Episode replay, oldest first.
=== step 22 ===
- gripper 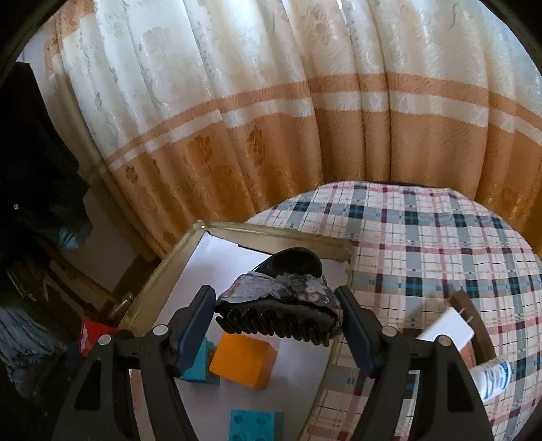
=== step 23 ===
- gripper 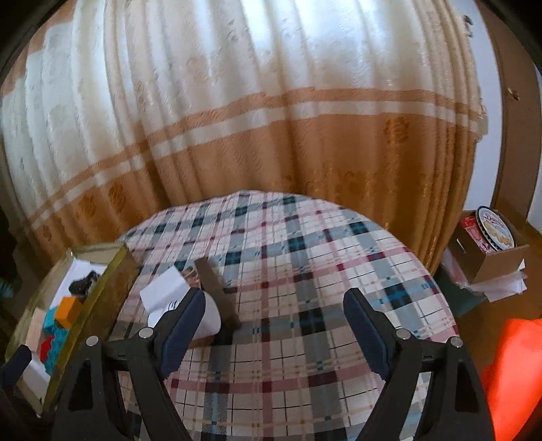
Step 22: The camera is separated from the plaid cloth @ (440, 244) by 7.9 in.
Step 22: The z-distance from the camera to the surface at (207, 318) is 3.7 in.
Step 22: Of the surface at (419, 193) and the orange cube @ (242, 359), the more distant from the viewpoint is the surface at (419, 193).
